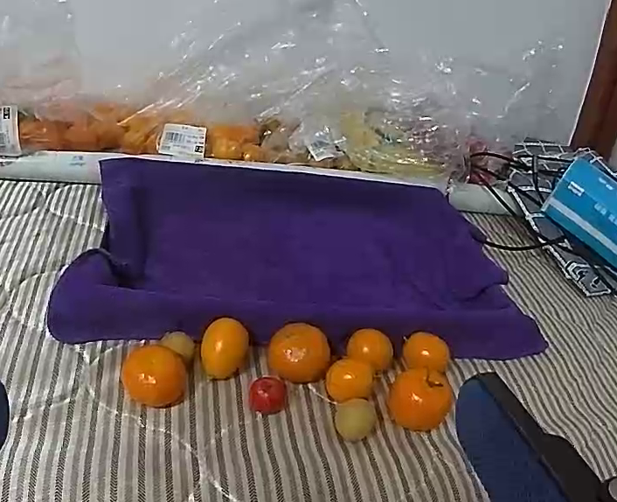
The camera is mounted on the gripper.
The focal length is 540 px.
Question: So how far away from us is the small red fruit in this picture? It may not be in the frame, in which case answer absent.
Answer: Approx. 33.8 centimeters

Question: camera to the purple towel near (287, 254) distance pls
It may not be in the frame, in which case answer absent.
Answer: Approx. 48.6 centimeters

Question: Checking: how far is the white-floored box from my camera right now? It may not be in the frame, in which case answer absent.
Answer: absent

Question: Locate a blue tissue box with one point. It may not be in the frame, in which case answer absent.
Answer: (606, 224)

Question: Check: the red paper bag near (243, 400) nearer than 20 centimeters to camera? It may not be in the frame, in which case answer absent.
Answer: absent

